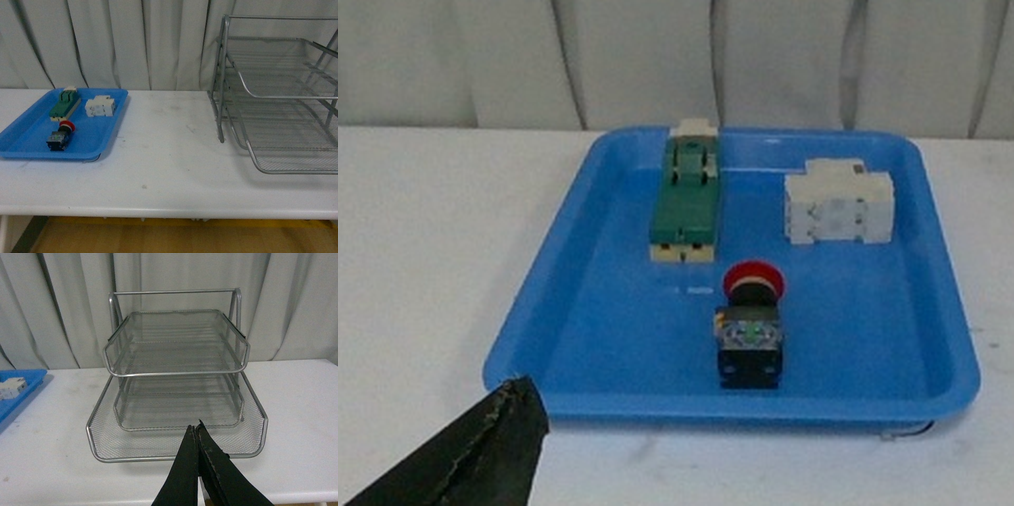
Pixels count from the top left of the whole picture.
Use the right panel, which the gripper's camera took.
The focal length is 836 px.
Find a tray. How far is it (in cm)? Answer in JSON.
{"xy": [593, 306], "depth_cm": 53.1}
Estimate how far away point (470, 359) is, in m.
0.489
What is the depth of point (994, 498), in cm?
40.8
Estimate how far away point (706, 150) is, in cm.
62.2
